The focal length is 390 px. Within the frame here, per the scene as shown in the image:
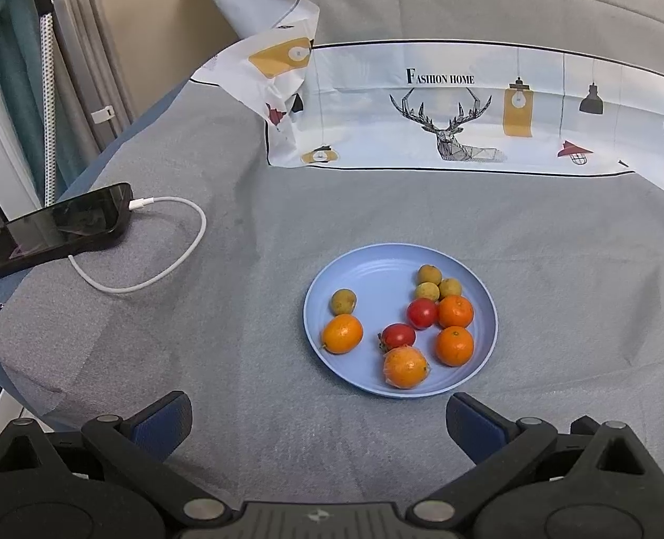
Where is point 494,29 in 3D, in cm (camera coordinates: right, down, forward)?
(28.9, -43.5, 56.1)

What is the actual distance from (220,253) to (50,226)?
0.177 m

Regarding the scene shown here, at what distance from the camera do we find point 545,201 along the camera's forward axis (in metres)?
0.531

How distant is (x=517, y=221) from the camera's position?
0.503m

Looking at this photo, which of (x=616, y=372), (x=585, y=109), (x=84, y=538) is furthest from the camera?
(x=585, y=109)

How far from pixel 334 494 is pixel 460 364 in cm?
16.4

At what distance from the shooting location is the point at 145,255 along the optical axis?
289 millimetres

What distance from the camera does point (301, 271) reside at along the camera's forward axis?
0.455m

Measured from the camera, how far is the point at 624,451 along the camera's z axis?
0.229ft

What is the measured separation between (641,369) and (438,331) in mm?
239

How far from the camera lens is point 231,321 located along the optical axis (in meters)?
0.382

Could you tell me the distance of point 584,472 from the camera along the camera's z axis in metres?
0.061

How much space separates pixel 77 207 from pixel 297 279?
25.1cm

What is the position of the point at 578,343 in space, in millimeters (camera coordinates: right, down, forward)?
(266, 74, 355)

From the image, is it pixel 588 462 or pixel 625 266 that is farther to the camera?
pixel 625 266

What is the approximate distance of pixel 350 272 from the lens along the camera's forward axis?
43.4cm

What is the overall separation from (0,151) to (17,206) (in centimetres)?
16.2

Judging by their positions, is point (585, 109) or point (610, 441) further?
point (585, 109)

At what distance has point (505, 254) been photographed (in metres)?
0.460

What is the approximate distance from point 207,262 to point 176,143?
0.489 feet

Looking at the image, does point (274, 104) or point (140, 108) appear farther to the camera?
point (140, 108)

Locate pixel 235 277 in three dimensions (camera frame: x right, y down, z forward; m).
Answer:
(-0.104, 0.008, 0.414)

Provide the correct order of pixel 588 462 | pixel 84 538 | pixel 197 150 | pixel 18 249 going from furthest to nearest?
1. pixel 197 150
2. pixel 18 249
3. pixel 588 462
4. pixel 84 538
